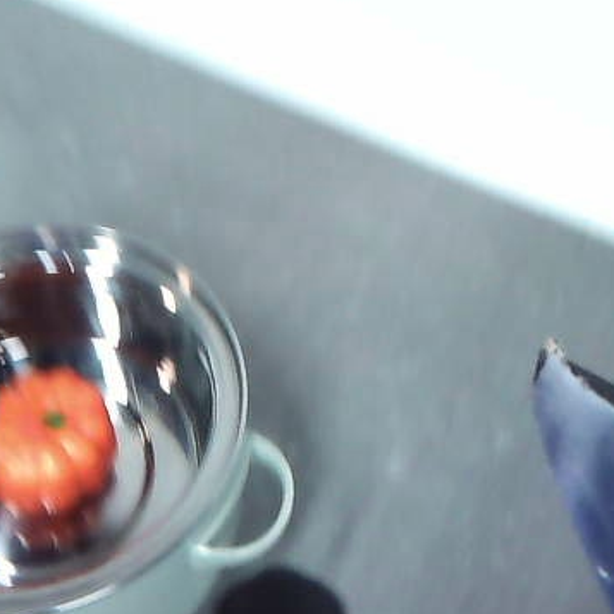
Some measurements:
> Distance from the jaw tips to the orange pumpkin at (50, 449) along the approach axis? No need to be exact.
25 cm
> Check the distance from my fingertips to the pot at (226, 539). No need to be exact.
31 cm
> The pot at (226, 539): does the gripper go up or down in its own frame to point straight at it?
Down
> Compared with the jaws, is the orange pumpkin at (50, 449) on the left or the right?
Left
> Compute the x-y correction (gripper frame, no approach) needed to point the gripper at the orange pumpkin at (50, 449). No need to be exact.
Left by 12 cm, down by 21 cm
